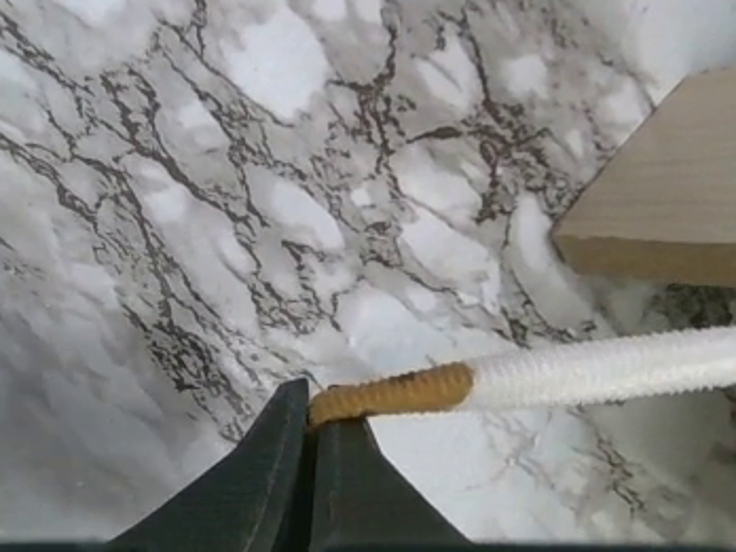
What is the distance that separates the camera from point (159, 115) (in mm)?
156

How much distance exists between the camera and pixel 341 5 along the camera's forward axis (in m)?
0.176

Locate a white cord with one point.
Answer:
(686,362)

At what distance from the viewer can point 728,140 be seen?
0.203m

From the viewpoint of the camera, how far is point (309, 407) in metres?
0.130

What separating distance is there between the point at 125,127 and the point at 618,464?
0.538 ft

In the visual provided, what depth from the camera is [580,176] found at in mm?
219

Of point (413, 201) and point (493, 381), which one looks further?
point (413, 201)

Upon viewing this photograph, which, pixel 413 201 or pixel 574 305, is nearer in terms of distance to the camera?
pixel 413 201

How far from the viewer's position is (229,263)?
0.165 metres

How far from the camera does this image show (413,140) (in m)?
0.189

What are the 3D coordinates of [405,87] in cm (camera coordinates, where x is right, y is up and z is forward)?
(0.8, 4.2, 18.6)

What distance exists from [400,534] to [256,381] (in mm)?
93

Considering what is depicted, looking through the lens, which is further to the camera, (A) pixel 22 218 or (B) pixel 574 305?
(B) pixel 574 305

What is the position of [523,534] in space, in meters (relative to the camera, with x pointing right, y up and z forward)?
(0.041, -0.068, 0.216)

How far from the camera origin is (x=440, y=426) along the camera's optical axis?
0.198 meters

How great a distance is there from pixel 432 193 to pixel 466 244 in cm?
1.6

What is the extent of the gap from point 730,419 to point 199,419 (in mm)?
181
